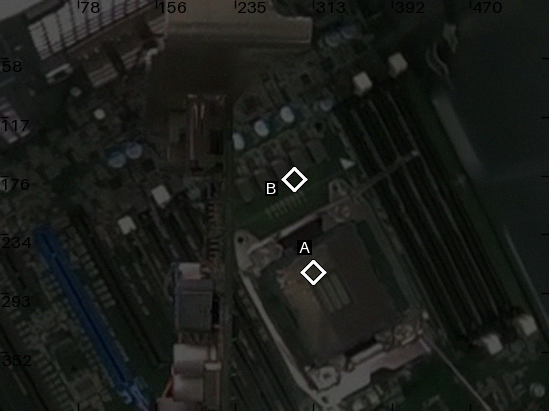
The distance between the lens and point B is 38.6 cm.
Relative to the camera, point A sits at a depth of 38.3 cm.
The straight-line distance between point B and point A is 4.8 cm.
